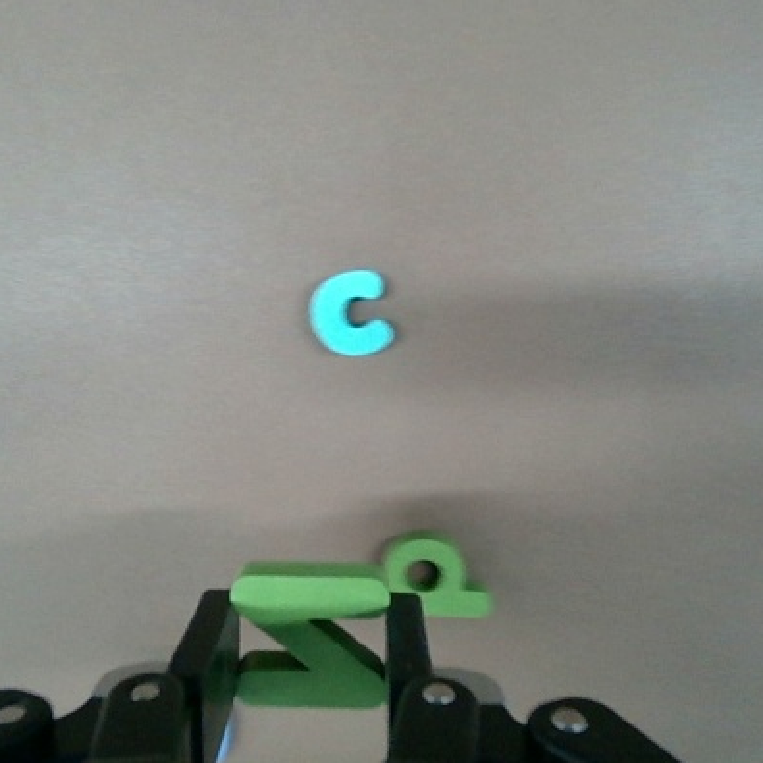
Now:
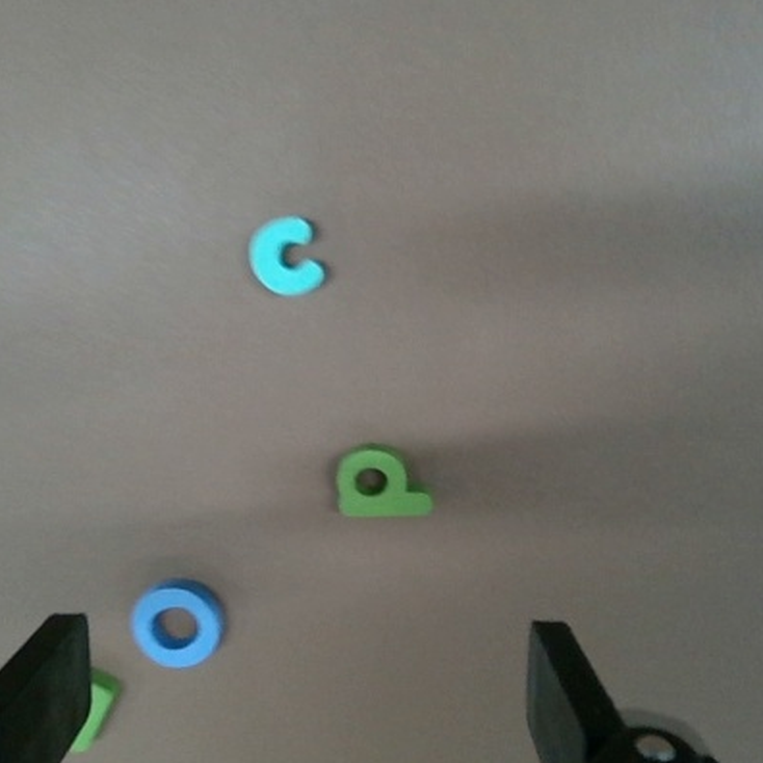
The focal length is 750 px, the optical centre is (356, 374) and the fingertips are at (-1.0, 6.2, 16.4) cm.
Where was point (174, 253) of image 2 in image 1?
[222, 298]
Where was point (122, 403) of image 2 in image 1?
[146, 461]
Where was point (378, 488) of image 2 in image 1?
[430, 582]
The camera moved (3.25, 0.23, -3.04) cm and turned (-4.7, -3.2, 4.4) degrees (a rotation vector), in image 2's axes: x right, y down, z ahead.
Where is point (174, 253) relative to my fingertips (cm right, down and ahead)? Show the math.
Match in image 1: (222, 298)
Lens distortion: small
Corrected for the turn = (222, 298) rotated by (4.7, 3.2, -4.4) degrees = (256, 245)
Parallax in x = 256 - 174 = 82 px
Pixels from centre = 256 - 356 = -100 px
Depth = (focal length × move right - pixels from centre × move ahead) / parallax = (750 × 3.25 - (-100) × (-3.04)) / 82 = (2437.5 - 304) / 82 = 2133.5 / 82 = 26.0 cm
Right of the camera = (x - centre x) × depth / focal length = (174 - 356) × 26.0 / 750 = -6.3 cm
Down from the camera = (y - centre y) × depth / focal length = (253 - 374) × 26.0 / 750 = -4.2 cm
From the fingertips = (right, down, depth) - fingertips = (-6.3, -4.2, 26.0) - (-1.0, 6.2, 16.4) = (-5.3, -10.4, 9.6) cm
Would the fingertips close on that exact spot? no
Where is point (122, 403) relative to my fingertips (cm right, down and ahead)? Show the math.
Match in image 1: (146, 461)
Lens distortion: small
Corrected for the turn = (146, 461) rotated by (4.7, 3.2, -4.4) degrees = (197, 412)
Parallax in x = 197 - 122 = 75 px
Pixels from centre = 197 - 356 = -159 px
Depth = (focal length × move right - pixels from centre × move ahead) / parallax = (750 × 3.25 - (-159) × (-3.04)) / 75 = (2437.5 - 483.36) / 75 = 1954.14 / 75 = 26.1 cm
Right of the camera = (x - centre x) × depth / focal length = (122 - 356) × 26.1 / 750 = -8.1 cm
Down from the camera = (y - centre y) × depth / focal length = (403 - 374) × 26.1 / 750 = 1.0 cm
From the fingertips = (right, down, depth) - fingertips = (-8.1, 1.0, 26.1) - (-1.0, 6.2, 16.4) = (-7.1, -5.2, 9.7) cm
Would the fingertips close on that exact spot? no
